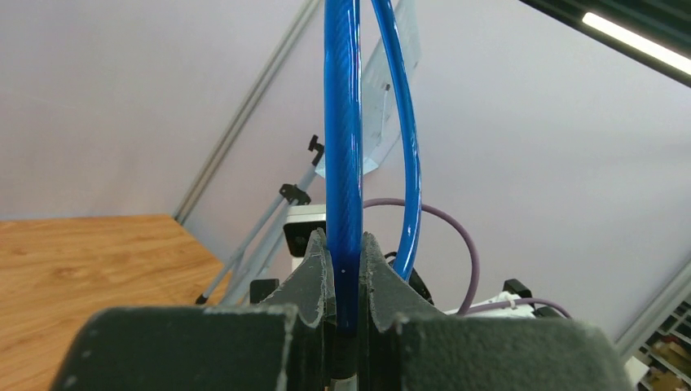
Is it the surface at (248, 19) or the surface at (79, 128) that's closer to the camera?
The surface at (79, 128).

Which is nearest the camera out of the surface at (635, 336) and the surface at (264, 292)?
The surface at (264, 292).

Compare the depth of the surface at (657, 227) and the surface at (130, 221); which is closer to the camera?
The surface at (657, 227).

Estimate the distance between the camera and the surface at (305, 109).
907 mm.

